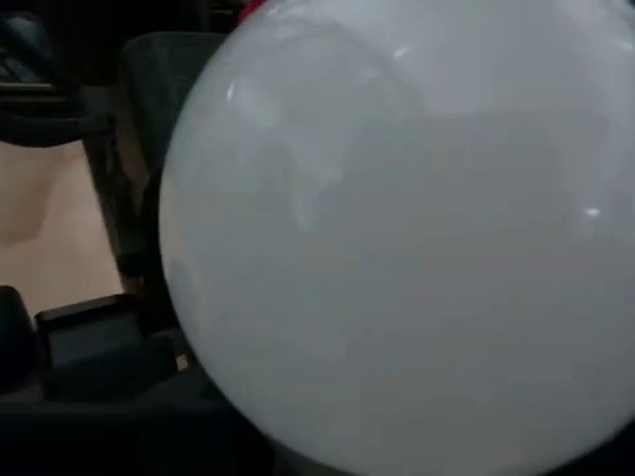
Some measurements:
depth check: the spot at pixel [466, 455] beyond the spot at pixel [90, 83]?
no
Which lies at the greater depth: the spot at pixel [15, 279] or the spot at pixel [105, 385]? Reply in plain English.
Ranking the spot at pixel [15, 279] and the spot at pixel [105, 385] by depth, the farther comes out as the spot at pixel [15, 279].
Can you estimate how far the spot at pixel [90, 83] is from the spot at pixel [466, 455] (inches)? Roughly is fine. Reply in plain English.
The segment joining the spot at pixel [466, 455] and the spot at pixel [90, 83] has a length of 6 inches.
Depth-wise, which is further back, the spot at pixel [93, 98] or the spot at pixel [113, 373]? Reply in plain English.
Seen from the camera, of the spot at pixel [93, 98] and the spot at pixel [113, 373] the further one is the spot at pixel [93, 98].
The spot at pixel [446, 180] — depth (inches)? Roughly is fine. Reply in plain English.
The photo places the spot at pixel [446, 180] at a depth of 2 inches.
